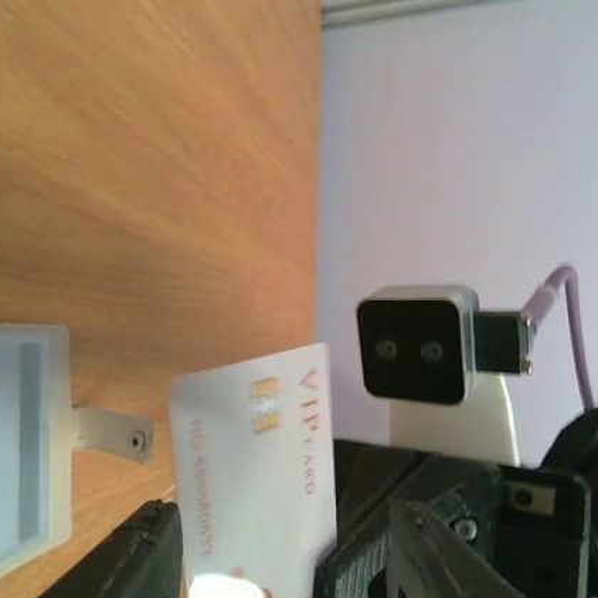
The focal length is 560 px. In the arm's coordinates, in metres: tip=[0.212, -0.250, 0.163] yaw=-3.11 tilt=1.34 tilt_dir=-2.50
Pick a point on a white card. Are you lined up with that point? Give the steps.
White card: at (251, 421)
Spot straight below the gripper: (192, 525)
Offset right in the image ≈ 0.014 m
Offset up in the image ≈ 0.019 m
Image right, in the arm's axes = (cos(yaw), sin(yaw)) = (cos(-3.11), sin(-3.11)) = (-1.000, -0.032)
Image up, in the arm's axes = (-sin(yaw), cos(yaw)) = (0.032, -1.000)
Move = offset right × image right + offset up × image up = 0.014 × (-1.000, -0.032) + 0.019 × (0.032, -1.000) = (-0.013, -0.019) m
New position = tip + move = (0.212, -0.250) + (-0.013, -0.019) = (0.199, -0.269) m
Length of the move = √((-0.013)² + (-0.019)²) = 0.023 m
Lined up (within 0.02 m)? 0.023 ≥ 0.02, so no
